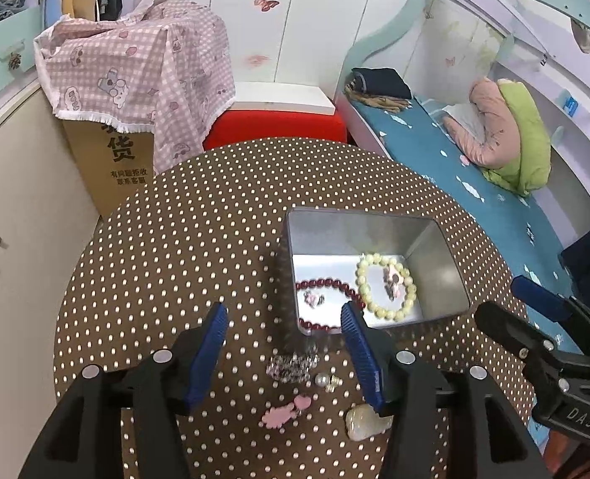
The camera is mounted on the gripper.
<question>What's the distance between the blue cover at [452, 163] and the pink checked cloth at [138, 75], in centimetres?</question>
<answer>~133.5 cm.</answer>
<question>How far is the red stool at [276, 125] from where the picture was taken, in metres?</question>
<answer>~1.174 m.</answer>
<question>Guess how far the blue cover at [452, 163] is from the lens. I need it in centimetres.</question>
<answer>~107.7 cm.</answer>
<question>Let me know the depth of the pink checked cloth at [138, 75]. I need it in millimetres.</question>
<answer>~492 mm.</answer>
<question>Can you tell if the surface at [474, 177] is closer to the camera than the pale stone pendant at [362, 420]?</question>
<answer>No.</answer>
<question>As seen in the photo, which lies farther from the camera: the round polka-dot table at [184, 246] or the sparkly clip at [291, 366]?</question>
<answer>The round polka-dot table.</answer>
